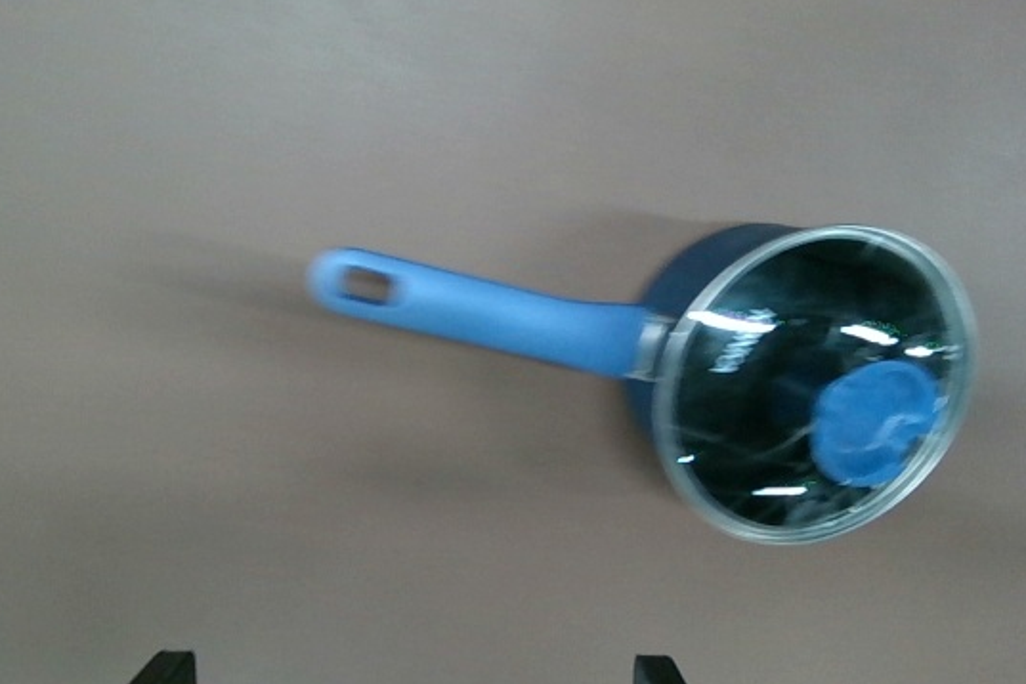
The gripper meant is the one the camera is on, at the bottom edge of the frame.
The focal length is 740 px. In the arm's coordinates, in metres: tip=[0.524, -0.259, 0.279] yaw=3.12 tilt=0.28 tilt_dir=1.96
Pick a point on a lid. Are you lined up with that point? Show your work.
Lid: at (816, 369)
Where the gripper would land: (390, 334)
Gap right in the image ≈ 0.202 m
Gap up in the image ≈ 0.000 m
Image right, in the arm's axes = (cos(yaw), sin(yaw)) = (cos(3.12), sin(3.12)) = (-1.000, 0.022)
Image up, in the arm's axes = (-sin(yaw), cos(yaw)) = (-0.022, -1.000)
Move = gap right × image right + gap up × image up = 0.202 × (-1.000, 0.022) + 0.000 × (-0.022, -1.000) = (-0.202, 0.004) m
Goal = tip + move = (0.524, -0.259) + (-0.202, 0.004) = (0.322, -0.255) m
Length of the move = √((-0.202)² + 0.004²) = 0.202 m
Lined up (within 0.02 m)? 0.202 ≥ 0.02, so no
